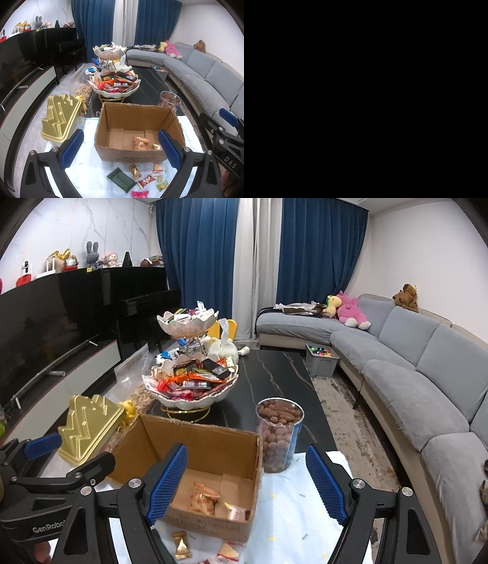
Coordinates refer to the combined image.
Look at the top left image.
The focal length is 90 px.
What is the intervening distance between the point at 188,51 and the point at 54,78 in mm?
2828

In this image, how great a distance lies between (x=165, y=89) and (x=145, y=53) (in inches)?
51.46

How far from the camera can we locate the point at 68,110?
0.971ft

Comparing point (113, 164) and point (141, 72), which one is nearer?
point (113, 164)

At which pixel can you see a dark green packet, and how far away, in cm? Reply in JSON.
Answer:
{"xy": [121, 181], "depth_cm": 22.6}

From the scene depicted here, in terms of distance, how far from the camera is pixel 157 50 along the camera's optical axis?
1.844 meters

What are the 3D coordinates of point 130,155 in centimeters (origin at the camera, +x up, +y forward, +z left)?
(-13.2, 20.9, -2.4)

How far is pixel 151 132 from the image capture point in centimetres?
37.2

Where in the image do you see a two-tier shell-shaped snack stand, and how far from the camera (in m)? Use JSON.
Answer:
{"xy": [115, 82], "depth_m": 0.454}

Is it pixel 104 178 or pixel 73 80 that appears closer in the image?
pixel 104 178

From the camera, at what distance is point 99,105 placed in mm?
502

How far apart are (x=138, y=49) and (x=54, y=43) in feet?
5.870

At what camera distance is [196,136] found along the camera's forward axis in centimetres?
35.4

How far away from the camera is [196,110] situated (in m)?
0.846

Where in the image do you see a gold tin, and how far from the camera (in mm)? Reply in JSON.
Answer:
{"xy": [61, 117], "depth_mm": 260}

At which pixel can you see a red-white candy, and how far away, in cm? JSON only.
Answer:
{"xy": [146, 181], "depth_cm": 21.8}

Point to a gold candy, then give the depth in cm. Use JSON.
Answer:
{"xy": [134, 171], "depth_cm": 25.4}

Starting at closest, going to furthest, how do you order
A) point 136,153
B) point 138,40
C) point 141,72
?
point 136,153, point 141,72, point 138,40

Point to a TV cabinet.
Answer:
[22,97]

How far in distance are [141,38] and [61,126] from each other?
8.671ft

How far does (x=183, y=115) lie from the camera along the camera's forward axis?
47.0 cm

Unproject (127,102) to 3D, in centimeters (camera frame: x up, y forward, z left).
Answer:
(0.7, 53.7, -3.6)

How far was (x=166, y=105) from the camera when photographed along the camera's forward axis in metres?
0.345
